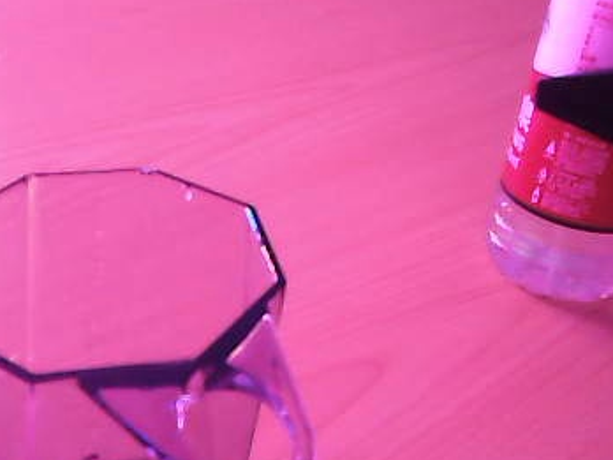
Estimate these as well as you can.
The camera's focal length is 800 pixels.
Q: Can you estimate how far pixel x=189, y=328 is from the mug seen at x=118, y=376? [mm]
A: 72 mm
Q: Compare the depth of pixel x=444, y=80 and the mug seen at x=118, y=376; which is closer to the camera?
A: The mug seen at x=118, y=376
Q: pixel x=162, y=379 or pixel x=189, y=328 nearer to camera
A: Pixel x=162, y=379
Q: Straight-line distance, pixel x=14, y=67 to pixel x=96, y=7? [mm]
A: 125 mm
Q: Which one is farther, camera-wise: pixel x=117, y=89 or pixel x=383, y=231?
A: Pixel x=117, y=89
Q: Compared with pixel x=96, y=7, is pixel x=14, y=67 farther from the camera?
A: No
